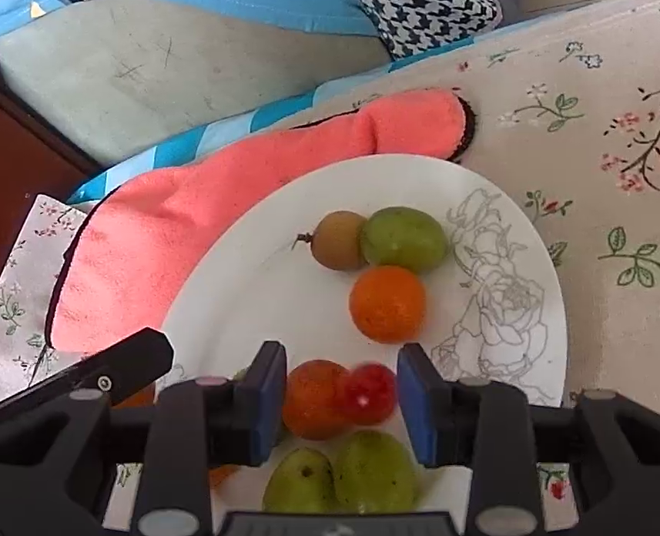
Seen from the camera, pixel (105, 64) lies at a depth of 40.0 cm.
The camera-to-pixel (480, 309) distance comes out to 20.9 cm.
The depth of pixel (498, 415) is 8.5 cm.
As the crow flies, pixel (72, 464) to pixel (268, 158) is 25.7 cm.
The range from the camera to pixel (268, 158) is 31.0 cm.
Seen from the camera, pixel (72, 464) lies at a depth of 6.8 cm.
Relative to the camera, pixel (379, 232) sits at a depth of 22.5 cm.
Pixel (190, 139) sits 44.0 cm from the camera.
